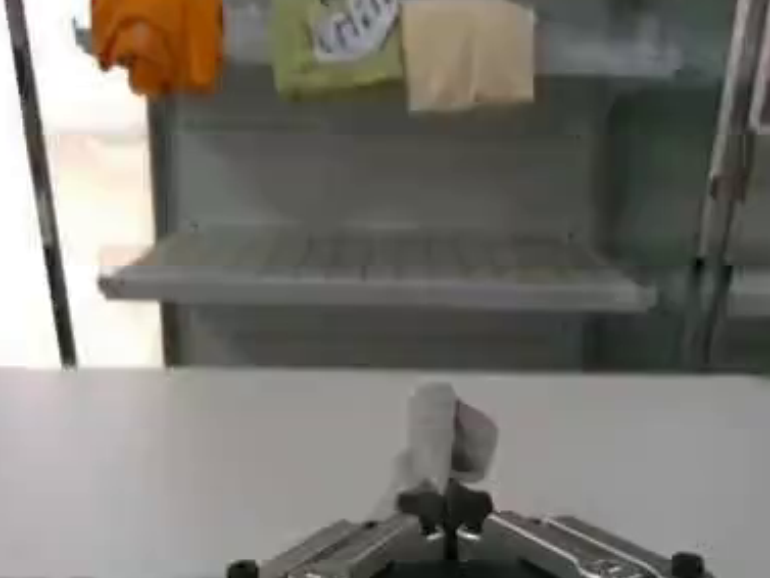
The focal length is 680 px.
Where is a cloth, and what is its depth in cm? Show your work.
Pixel: (158, 19)
Edges: (92, 38), (221, 38)
Apparent size = 221 - 92 = 129 px
Actual size ~ 18.5 cm
Distance from the camera = focal length * actual size / apparent size = 680 * 18.5 / 129 = 97.5 cm
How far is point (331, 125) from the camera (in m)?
1.364
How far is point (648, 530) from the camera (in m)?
0.370
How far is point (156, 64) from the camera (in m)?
0.960
